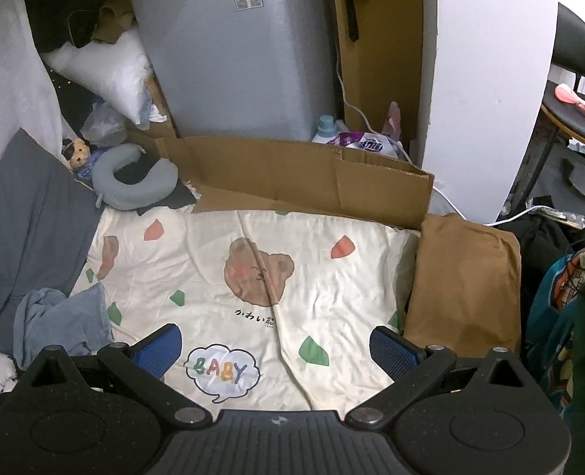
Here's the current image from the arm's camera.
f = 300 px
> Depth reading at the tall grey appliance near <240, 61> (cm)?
64.7 centimeters from the camera.
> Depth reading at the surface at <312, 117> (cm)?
80.4 centimeters from the camera.
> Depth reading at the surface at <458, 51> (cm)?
40.0 centimeters from the camera.
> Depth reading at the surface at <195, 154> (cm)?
90.6 centimeters from the camera.
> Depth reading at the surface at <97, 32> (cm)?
57.6 centimeters from the camera.
